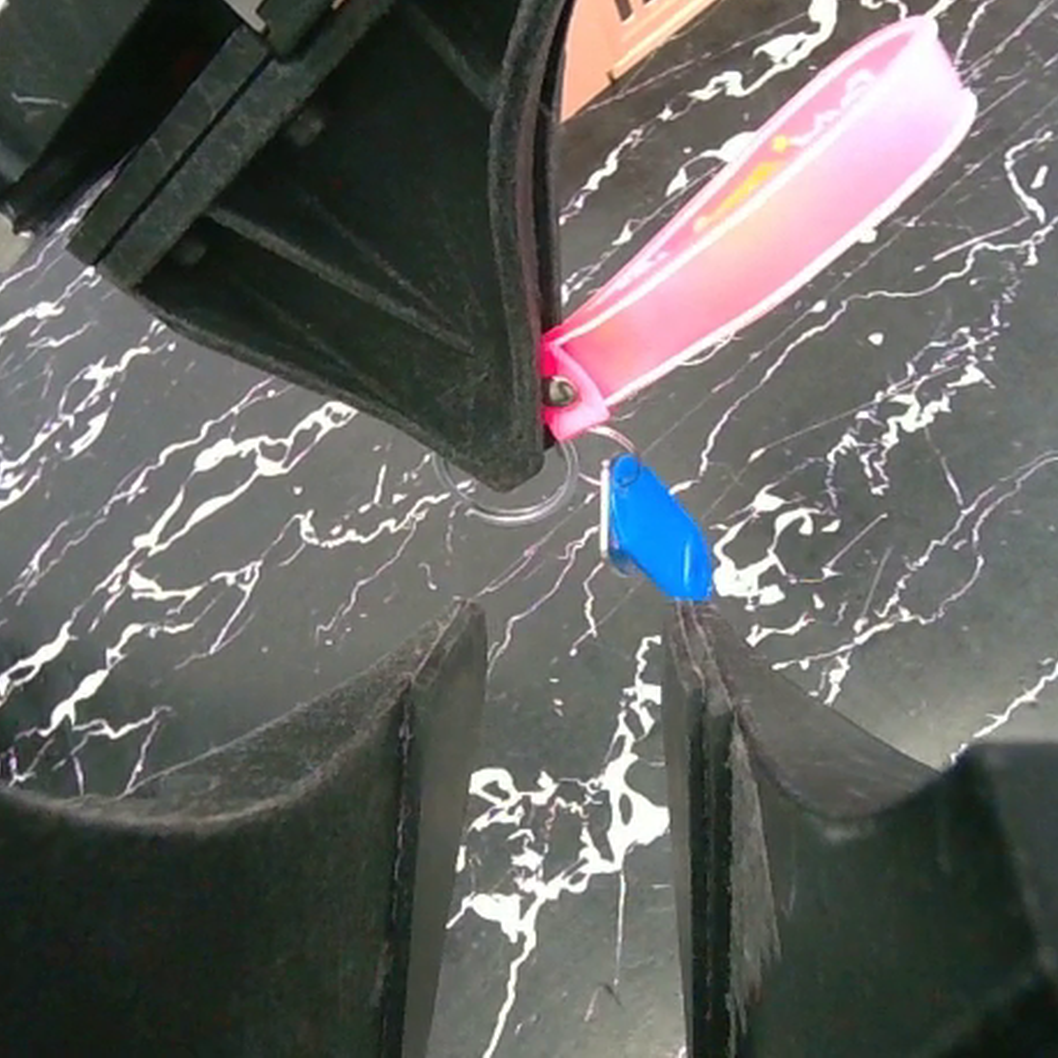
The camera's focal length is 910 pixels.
To check whether a tray fits between them, you run a ruler from the blue key @ (647, 532) toward the pink strap @ (883, 116). Which way in the picture does it point, left or right?
Right.
Would it be wrong to deny that the pink strap @ (883, 116) is to the right of the blue key @ (647, 532), from the camera's perspective?
Yes.
If the photo were read like a map with north at the top, which of the blue key @ (647, 532) or the pink strap @ (883, 116) would be further north?
The pink strap.
